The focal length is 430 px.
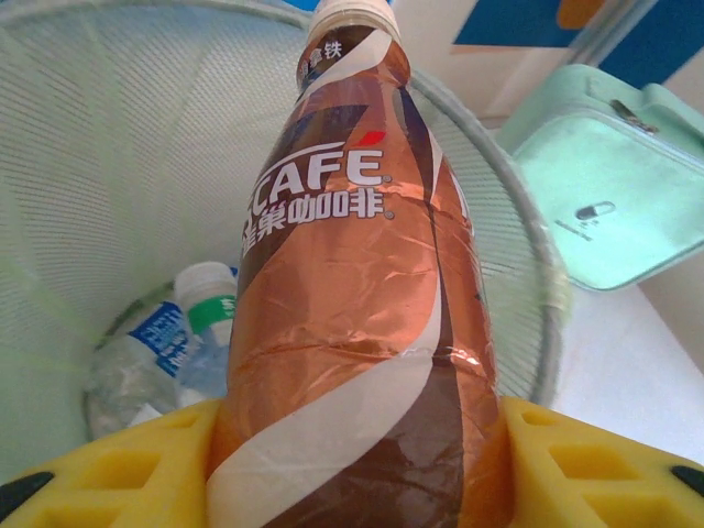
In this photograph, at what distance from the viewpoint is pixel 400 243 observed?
81mm

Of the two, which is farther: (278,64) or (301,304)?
(278,64)

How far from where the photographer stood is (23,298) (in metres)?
0.22

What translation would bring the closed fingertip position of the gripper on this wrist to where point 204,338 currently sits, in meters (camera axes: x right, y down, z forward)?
(-0.096, 0.013, 0.182)

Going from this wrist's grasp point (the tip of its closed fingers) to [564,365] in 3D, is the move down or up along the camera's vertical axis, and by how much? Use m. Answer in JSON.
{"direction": "down", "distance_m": 0.092}

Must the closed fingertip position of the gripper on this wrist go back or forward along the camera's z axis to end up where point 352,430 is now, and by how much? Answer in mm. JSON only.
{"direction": "back", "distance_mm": 30}

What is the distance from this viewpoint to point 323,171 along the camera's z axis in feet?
0.29

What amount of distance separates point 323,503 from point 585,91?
0.48 m

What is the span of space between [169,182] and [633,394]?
59.0 centimetres

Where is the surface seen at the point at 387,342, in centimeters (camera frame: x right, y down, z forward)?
(0.6, 1.3, 7.0)

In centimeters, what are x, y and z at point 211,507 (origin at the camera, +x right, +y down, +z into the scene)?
(-2.2, 3.9, 6.8)

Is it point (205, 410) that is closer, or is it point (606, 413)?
point (205, 410)

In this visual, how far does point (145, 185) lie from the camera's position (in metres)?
0.28

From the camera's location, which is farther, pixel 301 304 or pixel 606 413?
pixel 606 413

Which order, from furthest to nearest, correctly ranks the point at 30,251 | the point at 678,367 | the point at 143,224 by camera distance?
the point at 678,367 > the point at 143,224 > the point at 30,251

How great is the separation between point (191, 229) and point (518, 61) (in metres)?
0.58

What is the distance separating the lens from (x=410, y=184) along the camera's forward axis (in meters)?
0.09

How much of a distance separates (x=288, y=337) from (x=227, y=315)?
215mm

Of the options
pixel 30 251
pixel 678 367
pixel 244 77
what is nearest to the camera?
pixel 30 251

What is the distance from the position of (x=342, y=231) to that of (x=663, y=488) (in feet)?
0.20

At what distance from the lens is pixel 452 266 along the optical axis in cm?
8.3

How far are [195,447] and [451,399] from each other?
43 mm

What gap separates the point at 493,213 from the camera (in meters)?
0.23

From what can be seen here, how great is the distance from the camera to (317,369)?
68 mm

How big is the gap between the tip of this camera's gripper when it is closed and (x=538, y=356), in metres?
0.11

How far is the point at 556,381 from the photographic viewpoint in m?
0.17

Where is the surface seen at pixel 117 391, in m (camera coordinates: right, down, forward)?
(-0.173, 0.094, 0.315)
